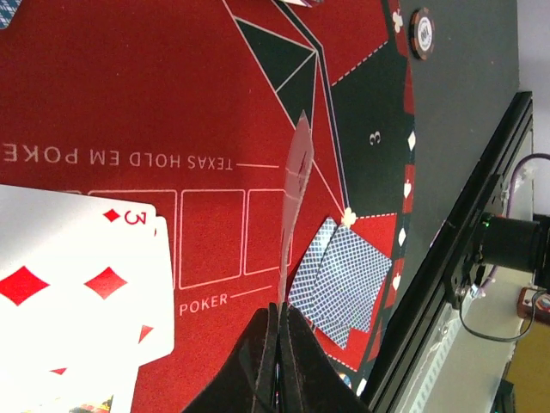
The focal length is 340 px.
Give me the range from the camera to point (183, 268). I need it in centimetres. A rough figure will do.
=> 15cm
From the camera's point of view, is point (283, 86) or the face-up cards at (77, 276) farther away?
=> point (283, 86)
Give me the range from the camera to point (444, 211). I need it in centimetres. A rough figure will do.
=> 37cm
In the actual world, the face-up cards at (77, 276) is how far from point (183, 268), in centimetres? A rough figure will do.
=> 4cm
What's the distance to point (213, 140) from the camera position, in centimetres? A rough figure will do.
=> 16cm
How long would a straight line from point (283, 86) to point (130, 120) be, in centimetres? A rough figure will do.
=> 8cm
